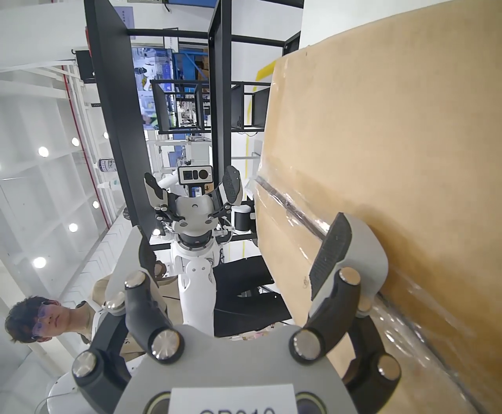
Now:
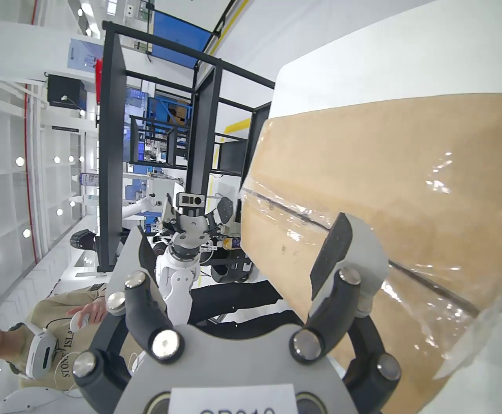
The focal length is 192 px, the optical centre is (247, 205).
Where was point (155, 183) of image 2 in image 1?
[193, 147]
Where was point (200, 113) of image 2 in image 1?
[216, 63]
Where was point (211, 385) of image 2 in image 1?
on the gripper
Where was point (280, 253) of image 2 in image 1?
[303, 281]
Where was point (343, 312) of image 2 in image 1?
on the gripper
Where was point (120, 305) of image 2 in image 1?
on the gripper
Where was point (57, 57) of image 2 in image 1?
[77, 31]
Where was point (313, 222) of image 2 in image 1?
hidden
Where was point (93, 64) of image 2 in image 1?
hidden
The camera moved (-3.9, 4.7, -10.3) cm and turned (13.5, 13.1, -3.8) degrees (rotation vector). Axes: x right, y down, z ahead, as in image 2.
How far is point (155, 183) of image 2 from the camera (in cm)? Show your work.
Match in image 1: (193, 147)
Lens distortion: small
With the camera's turn undone = (193, 147) rotated by (-13.5, -13.1, 3.8) degrees = (148, 186)
Parallax in x = 148 − 155 = -7 px, too small to triangulate
Depth by eye ≈ 326.3 cm
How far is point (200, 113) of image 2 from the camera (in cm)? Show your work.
Match in image 1: (216, 63)
Lens distortion: too large to triangulate
Depth by eye ≈ 84.4 cm
